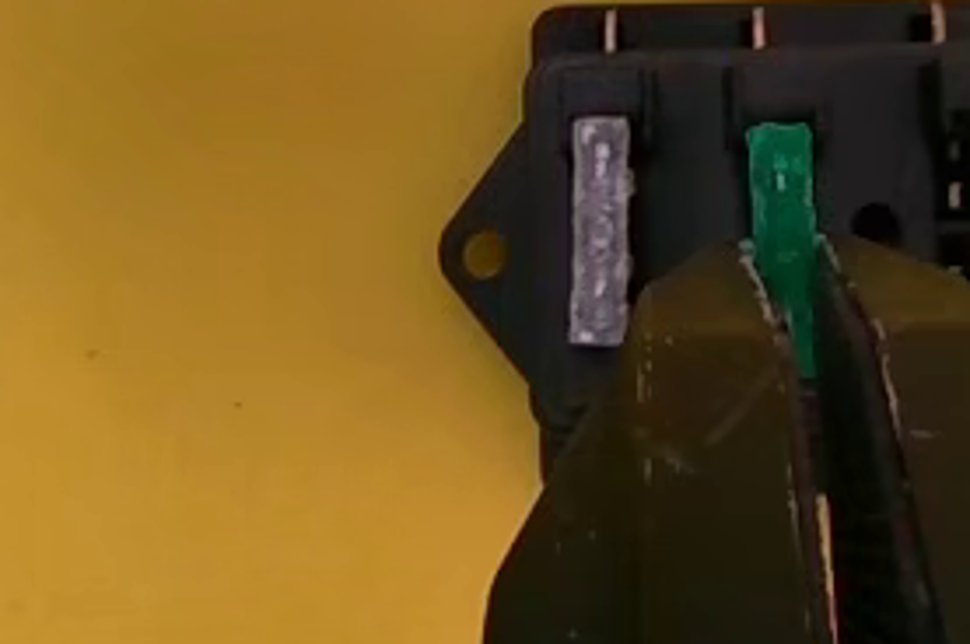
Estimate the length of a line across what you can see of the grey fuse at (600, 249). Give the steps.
Physical size ≈ 2.1 cm
Edge pixels: (598, 348), (603, 117)
Size in pixels = √((603 - 598)² + (348 - 117)²) = 231 px
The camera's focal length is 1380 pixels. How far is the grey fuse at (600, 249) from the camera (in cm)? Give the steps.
Depth = focal length · physical size / size in pixels = 1380 · 2.1 / 231 = 12.5 cm
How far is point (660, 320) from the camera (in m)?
0.079
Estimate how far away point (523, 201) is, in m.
0.140
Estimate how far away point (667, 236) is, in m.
0.127
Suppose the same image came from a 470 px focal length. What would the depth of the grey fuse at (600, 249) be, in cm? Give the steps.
Depth = focal length · physical size / size in pixels = 470 · 2.1 / 231 = 4.3 cm
